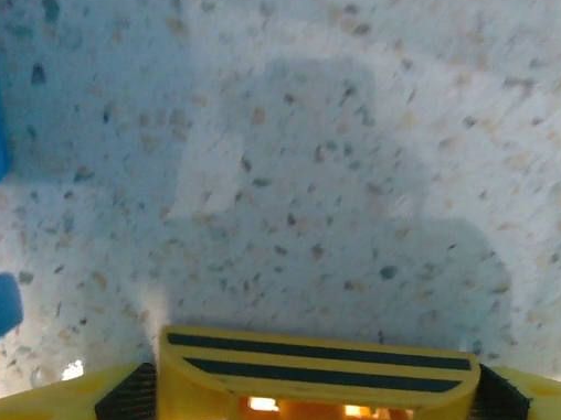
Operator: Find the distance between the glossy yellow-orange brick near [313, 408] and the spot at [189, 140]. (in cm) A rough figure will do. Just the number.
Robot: 6
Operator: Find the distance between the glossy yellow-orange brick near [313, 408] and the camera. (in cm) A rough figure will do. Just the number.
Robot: 8
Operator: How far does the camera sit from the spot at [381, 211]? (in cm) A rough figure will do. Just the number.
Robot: 9
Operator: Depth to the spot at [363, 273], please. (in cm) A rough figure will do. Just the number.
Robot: 9
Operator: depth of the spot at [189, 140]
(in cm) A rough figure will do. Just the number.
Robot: 8
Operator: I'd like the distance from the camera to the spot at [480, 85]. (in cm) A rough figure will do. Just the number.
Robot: 8
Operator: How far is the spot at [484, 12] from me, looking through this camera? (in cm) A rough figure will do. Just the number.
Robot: 8
